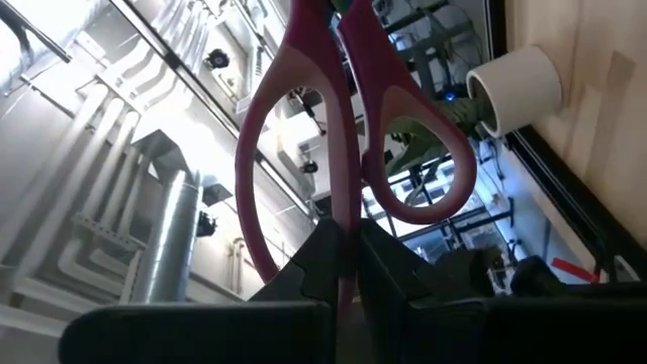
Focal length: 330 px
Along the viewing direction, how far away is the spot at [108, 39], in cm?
Roughly 258.5 cm.
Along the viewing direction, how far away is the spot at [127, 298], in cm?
Roughly 215.1 cm.
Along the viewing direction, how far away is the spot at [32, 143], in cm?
Roughly 202.8 cm.
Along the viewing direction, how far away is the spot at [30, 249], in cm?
Roughly 176.4 cm.
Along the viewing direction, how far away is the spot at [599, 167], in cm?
Roughly 36.8 cm.
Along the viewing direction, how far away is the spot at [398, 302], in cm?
Roughly 6.6 cm.
